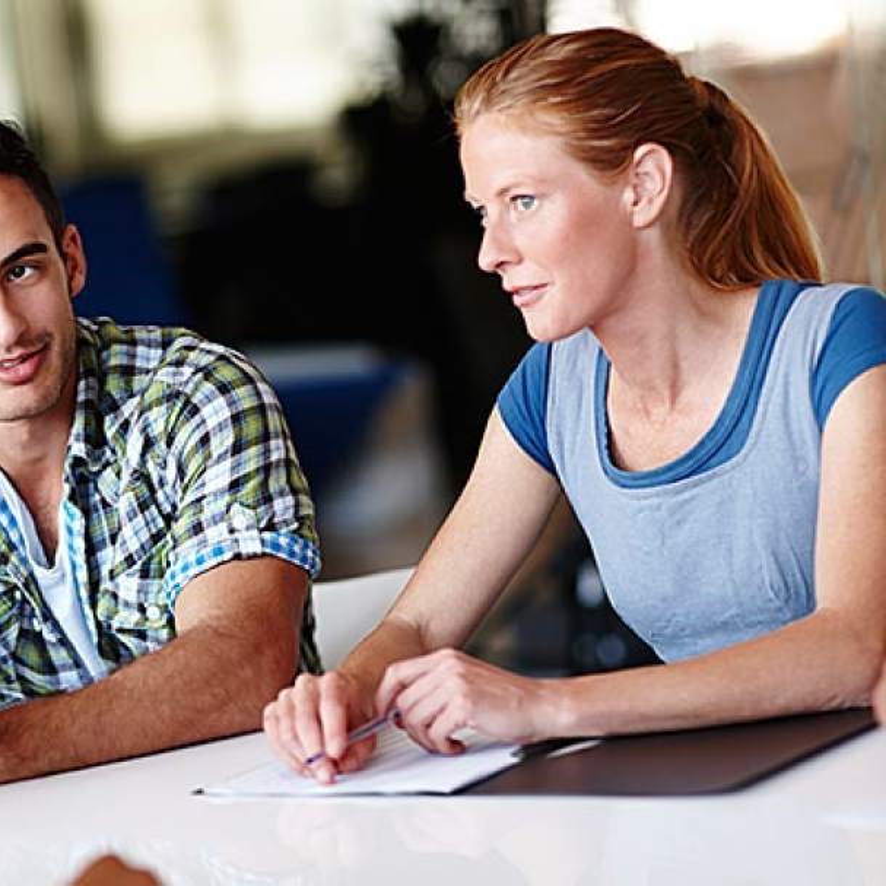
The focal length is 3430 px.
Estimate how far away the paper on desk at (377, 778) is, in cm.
245.2
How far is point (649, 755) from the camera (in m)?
2.38
